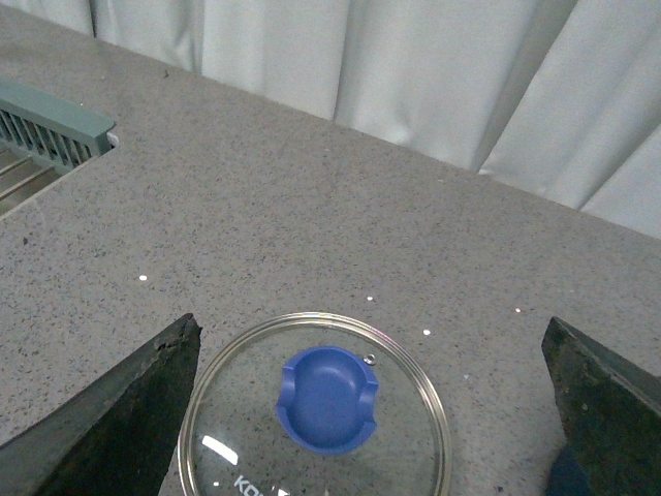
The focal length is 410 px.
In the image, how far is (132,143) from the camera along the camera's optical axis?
0.438 meters

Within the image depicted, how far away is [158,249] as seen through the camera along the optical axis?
1.118 ft

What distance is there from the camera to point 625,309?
375mm

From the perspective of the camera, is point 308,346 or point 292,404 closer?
point 292,404

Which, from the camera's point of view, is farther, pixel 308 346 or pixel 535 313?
pixel 535 313

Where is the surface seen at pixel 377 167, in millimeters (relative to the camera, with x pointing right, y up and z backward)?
(54, 100, -472)

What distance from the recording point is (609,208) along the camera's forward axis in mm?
460

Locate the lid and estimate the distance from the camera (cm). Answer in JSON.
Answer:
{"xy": [315, 414], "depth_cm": 21.9}

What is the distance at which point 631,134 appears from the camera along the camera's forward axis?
0.412 m

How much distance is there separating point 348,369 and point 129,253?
0.211 metres

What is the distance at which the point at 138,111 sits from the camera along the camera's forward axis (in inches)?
18.99

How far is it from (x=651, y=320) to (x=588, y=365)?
1.232 ft

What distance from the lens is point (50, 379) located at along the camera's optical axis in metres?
0.255

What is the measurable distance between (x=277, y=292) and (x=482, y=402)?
0.561ft

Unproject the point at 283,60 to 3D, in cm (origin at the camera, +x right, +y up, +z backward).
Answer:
(-5.7, 23.7, -50.0)

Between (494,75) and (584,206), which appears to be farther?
(584,206)

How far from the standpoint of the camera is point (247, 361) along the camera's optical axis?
0.916 feet

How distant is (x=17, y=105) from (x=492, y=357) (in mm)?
541
